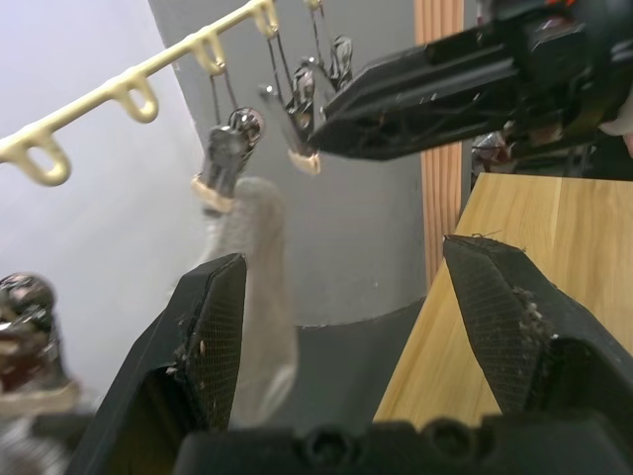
dist the point at [609, 296] to the point at [406, 89] (metres): 0.32
the point at [474, 217] z-depth (metres): 0.47
lens-to-point at [609, 296] distance (metres): 0.34
the point at [134, 367] depth (metres): 0.06
